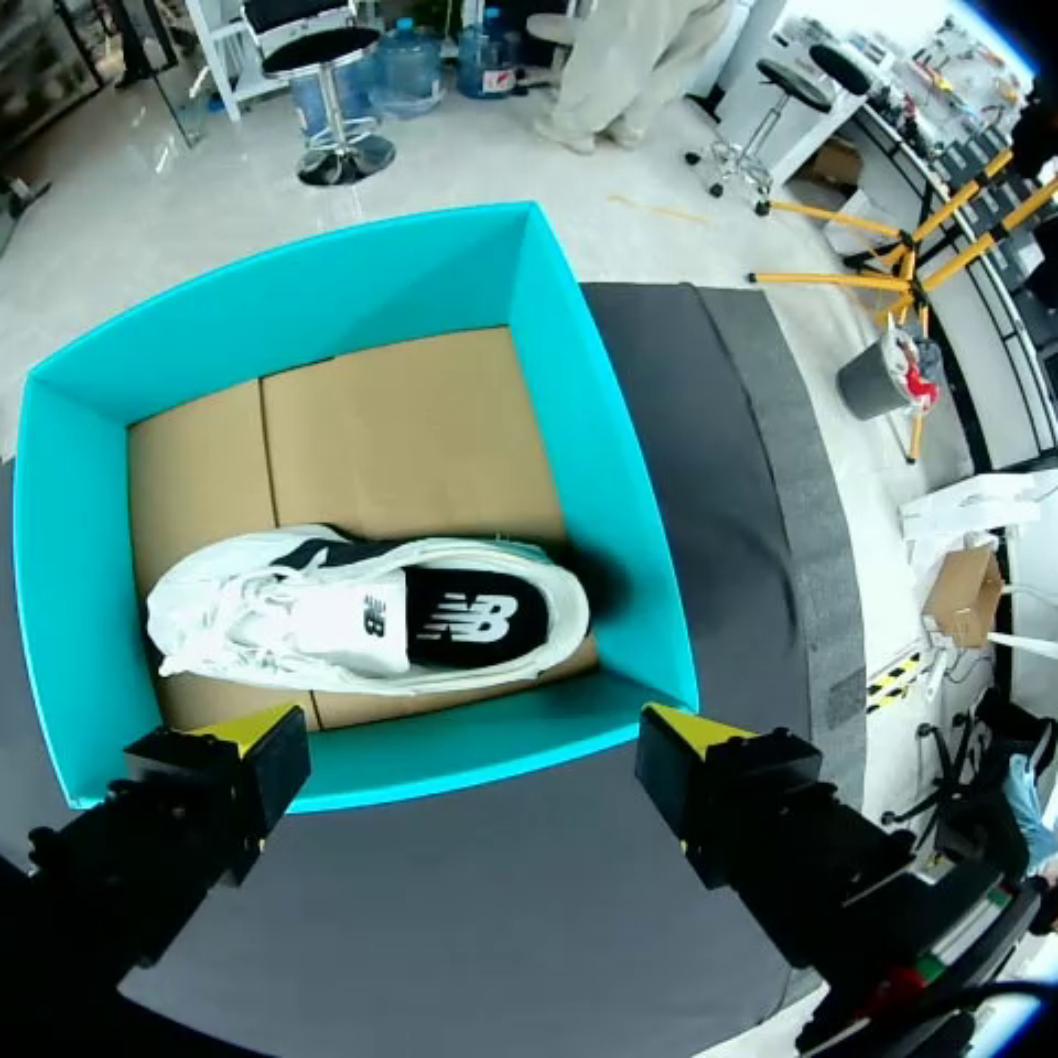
Which is nearer to us in this shot, the shoe located at (305, 607) or the shoebox located at (400, 375)? -> shoe
1 inch of clearance, enough for the tongue located at (349, 627)? (Y/N) -> N
